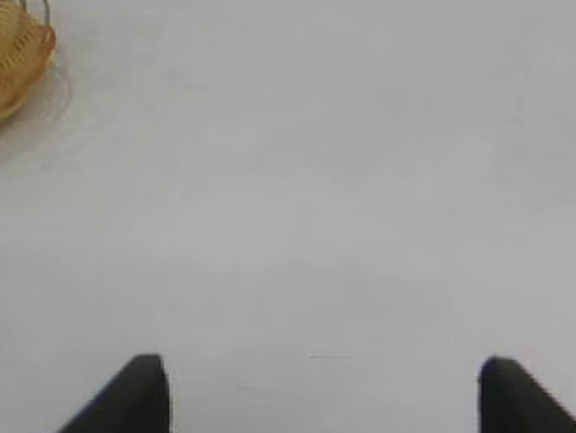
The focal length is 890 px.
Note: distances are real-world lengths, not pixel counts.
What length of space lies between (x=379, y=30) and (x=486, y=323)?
20.4 centimetres

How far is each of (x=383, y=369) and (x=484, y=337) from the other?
48mm

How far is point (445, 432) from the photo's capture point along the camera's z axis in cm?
36.6

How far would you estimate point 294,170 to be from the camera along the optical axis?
0.453 metres

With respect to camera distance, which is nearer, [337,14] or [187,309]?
[187,309]

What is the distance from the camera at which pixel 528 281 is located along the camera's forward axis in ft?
1.348

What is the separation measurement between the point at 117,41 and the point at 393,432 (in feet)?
0.908

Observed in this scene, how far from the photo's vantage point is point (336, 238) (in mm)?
426

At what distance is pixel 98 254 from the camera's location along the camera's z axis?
421 mm

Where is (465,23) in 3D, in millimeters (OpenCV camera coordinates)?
(105, -115, 526)

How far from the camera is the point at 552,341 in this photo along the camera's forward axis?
39.2 cm

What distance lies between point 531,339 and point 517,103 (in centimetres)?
14.9

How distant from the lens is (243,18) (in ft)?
1.730

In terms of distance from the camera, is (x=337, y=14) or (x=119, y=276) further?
(x=337, y=14)

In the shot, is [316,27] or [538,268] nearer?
[538,268]

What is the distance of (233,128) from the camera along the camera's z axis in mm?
471

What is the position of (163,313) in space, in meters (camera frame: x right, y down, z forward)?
(-0.055, 0.043, 0.400)

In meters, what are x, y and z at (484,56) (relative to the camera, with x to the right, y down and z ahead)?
(0.113, -0.092, 0.507)

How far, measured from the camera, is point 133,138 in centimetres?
46.6

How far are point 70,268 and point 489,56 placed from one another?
0.854 feet

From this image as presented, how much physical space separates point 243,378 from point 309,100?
0.559 feet
